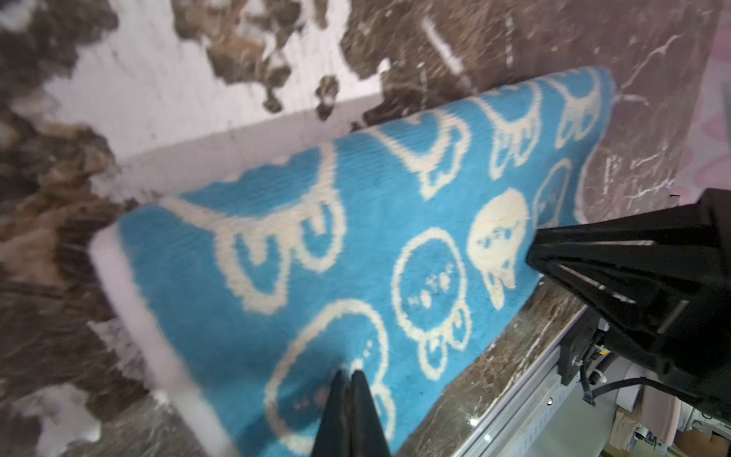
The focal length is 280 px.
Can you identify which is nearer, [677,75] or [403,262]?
[403,262]

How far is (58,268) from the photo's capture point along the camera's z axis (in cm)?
6.8

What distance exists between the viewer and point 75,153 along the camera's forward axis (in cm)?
6.5

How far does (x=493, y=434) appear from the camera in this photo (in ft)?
0.936

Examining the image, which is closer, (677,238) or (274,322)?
(274,322)

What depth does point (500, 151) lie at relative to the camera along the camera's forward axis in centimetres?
13.5

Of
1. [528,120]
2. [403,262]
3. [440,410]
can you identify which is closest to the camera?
[403,262]

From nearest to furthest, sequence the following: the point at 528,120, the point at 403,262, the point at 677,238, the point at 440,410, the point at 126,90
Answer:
1. the point at 126,90
2. the point at 403,262
3. the point at 528,120
4. the point at 677,238
5. the point at 440,410

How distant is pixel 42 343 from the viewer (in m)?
0.070

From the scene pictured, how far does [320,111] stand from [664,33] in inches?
14.69

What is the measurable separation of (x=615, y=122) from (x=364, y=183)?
29.3cm

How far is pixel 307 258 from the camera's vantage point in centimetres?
8.9

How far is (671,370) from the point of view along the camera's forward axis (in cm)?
16.1

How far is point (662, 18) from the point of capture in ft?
0.890

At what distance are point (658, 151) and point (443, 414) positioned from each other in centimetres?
41.0

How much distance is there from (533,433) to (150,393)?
0.415 metres

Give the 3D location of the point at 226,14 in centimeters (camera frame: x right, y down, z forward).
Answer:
(-4.0, -5.7, 7.7)

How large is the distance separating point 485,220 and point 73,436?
17.7cm

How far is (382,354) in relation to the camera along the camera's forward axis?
0.120 metres

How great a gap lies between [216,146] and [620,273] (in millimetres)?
208

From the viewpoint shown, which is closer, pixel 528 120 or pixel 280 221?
pixel 280 221

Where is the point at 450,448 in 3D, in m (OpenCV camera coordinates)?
(0.068, 0.167, 0.237)

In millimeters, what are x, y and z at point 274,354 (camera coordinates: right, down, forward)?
(-30, 38, 89)
